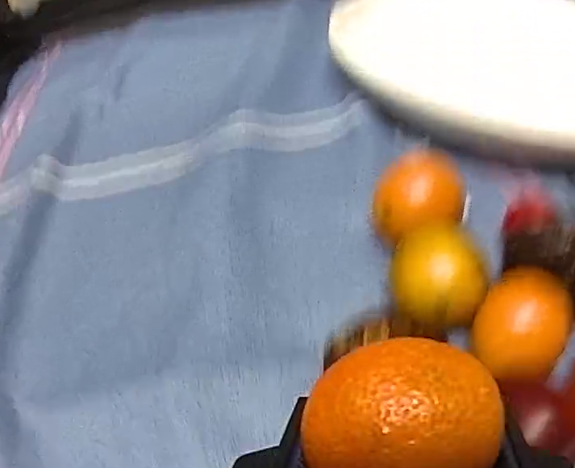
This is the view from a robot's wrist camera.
distance camera to the spot at pixel (181, 359)	0.182 metres.
the spot at pixel (415, 206) range from camera	0.189 metres.
range to the spot at pixel (549, 18)	0.355 metres.
distance from the spot at pixel (230, 81) to the spot at pixel (28, 246)	0.171 metres.
the spot at pixel (75, 14) depth (from camera)	0.410 metres.
